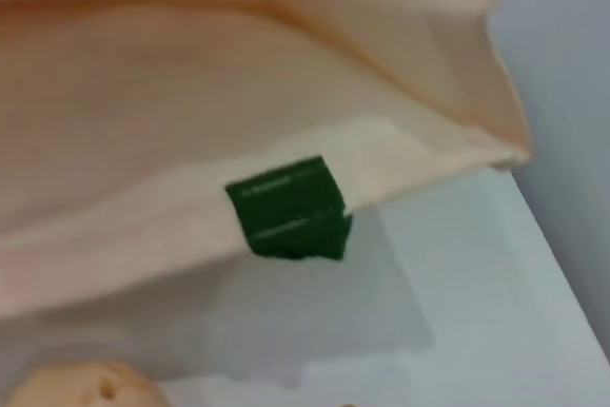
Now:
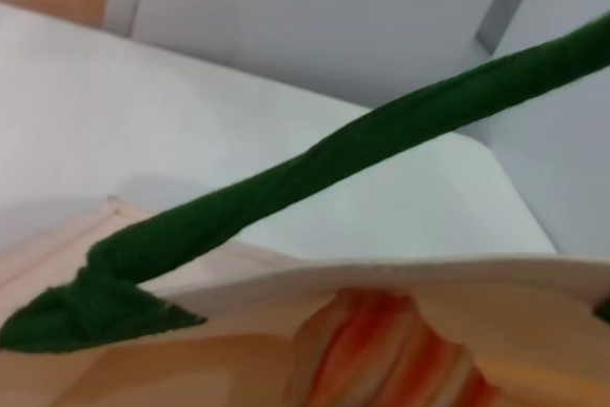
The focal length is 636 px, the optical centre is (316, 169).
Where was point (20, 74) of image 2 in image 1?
out of view
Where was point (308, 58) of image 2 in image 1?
out of view
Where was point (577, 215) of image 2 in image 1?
out of view
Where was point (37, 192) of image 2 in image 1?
out of view
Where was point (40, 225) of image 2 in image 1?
out of view
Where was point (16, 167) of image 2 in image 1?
out of view
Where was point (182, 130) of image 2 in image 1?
out of view
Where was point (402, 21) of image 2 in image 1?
out of view
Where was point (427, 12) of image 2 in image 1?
out of view
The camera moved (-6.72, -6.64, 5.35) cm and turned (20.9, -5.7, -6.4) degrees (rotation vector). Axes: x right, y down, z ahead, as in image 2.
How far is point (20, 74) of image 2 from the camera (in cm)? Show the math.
Match in image 1: out of view, so can't triangulate
Depth by eye: about 57.4 cm
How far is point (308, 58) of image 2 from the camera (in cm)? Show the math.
Match in image 1: out of view, so can't triangulate
Depth by eye: about 81.8 cm
